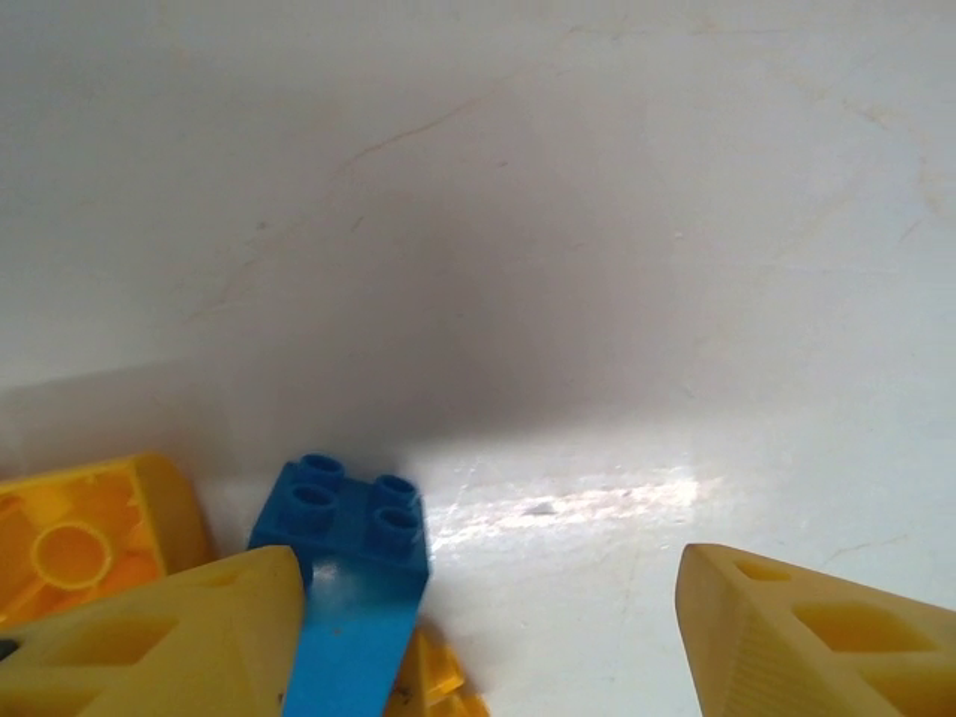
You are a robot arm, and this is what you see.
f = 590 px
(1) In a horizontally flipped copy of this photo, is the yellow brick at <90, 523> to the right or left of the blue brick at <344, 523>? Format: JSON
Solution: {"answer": "right"}
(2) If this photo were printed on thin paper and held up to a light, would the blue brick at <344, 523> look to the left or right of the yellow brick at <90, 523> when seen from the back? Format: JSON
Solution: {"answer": "left"}
